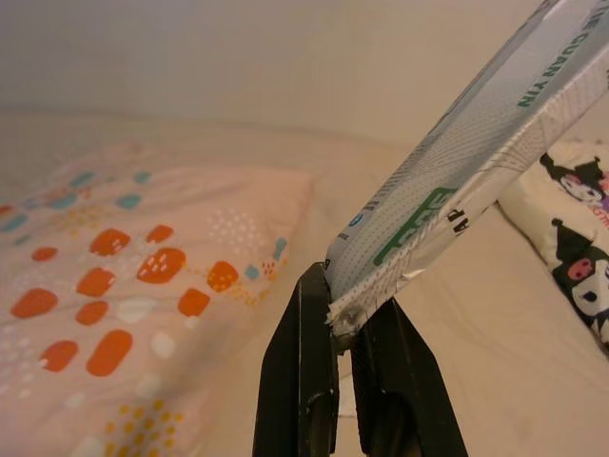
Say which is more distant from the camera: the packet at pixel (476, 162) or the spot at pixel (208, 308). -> spot at pixel (208, 308)
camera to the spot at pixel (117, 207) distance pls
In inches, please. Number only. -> 15.6
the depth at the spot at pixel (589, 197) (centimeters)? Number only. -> 80.5
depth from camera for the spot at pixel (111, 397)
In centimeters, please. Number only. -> 27.4
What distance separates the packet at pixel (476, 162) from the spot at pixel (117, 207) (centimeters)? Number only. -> 39.7
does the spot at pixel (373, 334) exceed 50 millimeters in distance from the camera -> yes
